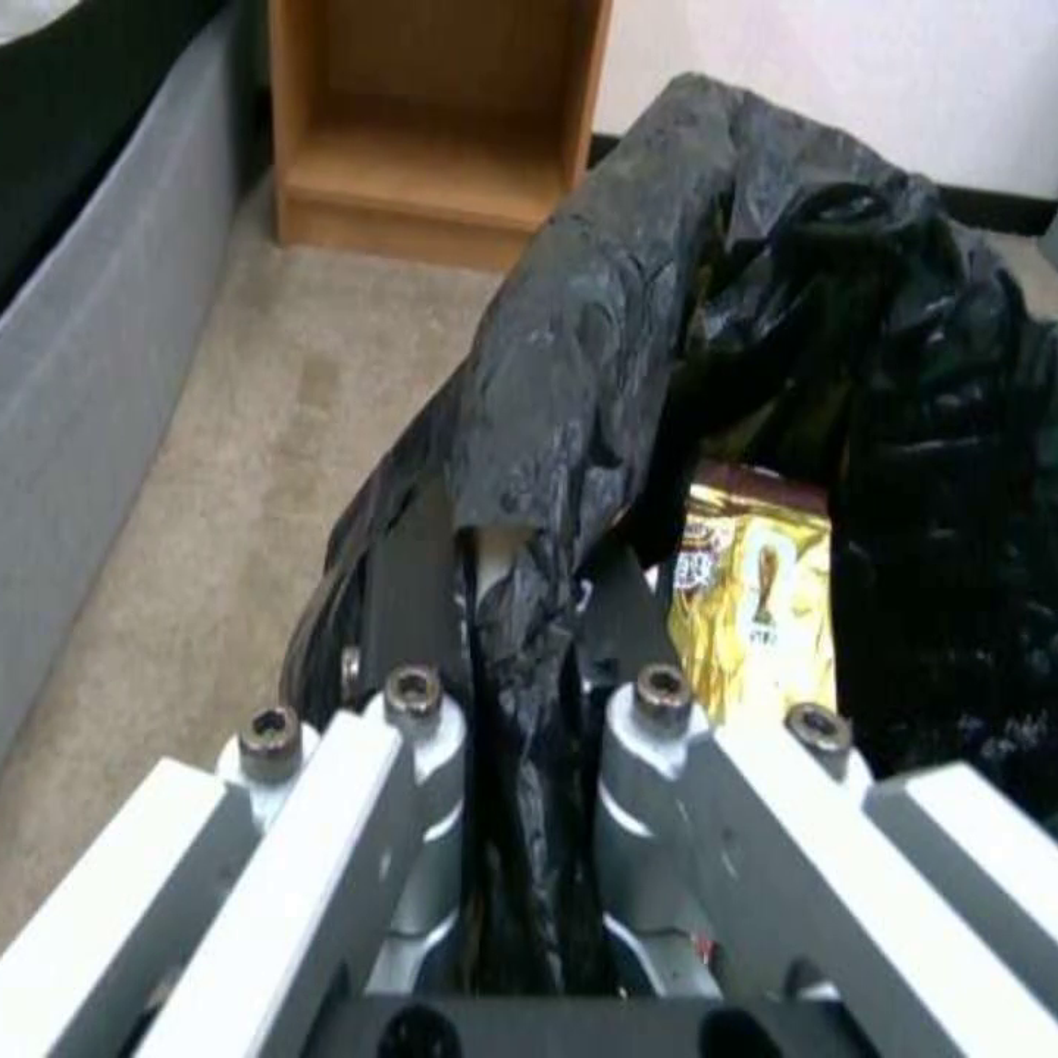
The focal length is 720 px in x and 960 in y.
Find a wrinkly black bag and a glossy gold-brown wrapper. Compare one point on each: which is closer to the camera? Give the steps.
Wrinkly black bag: pixel (757, 296), depth ≈ 16.2 cm
Glossy gold-brown wrapper: pixel (751, 622), depth ≈ 22.5 cm
Compare the depths: 16.2 < 22.5
Answer: wrinkly black bag
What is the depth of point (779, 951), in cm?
7.3
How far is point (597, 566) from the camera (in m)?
0.114
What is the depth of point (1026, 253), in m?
1.146
